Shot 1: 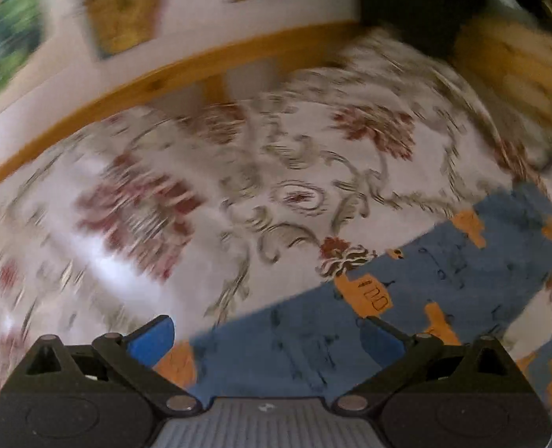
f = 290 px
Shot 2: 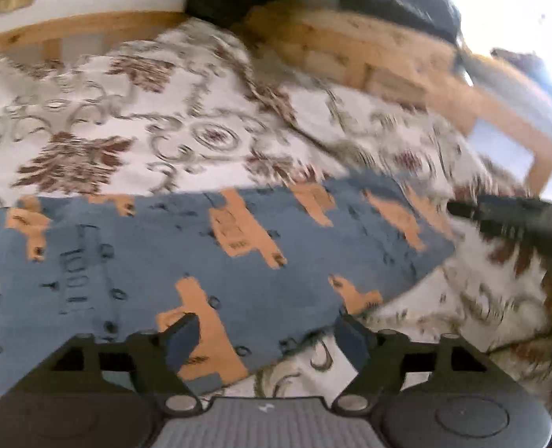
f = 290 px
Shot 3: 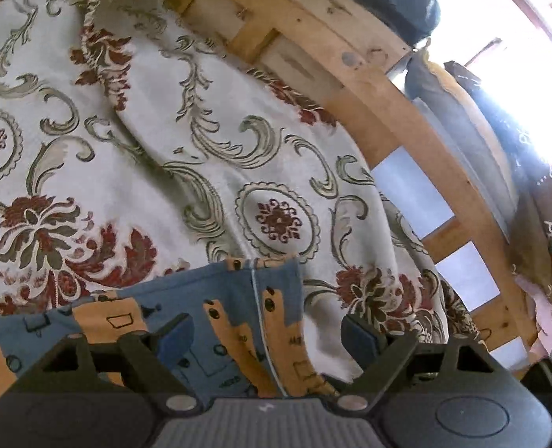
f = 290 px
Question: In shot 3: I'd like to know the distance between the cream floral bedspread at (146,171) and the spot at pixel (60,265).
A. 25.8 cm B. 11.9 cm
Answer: B

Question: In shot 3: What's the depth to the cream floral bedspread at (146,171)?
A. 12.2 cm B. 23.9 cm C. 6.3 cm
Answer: B

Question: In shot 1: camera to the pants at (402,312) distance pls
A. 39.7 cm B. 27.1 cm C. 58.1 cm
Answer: B

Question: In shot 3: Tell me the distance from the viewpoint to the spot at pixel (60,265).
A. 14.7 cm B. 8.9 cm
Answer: A

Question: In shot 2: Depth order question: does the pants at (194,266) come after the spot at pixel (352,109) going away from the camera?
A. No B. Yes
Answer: A

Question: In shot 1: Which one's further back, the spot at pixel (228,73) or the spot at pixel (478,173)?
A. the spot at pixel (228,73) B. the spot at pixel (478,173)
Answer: A

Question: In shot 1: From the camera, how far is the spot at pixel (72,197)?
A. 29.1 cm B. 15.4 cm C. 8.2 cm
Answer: A

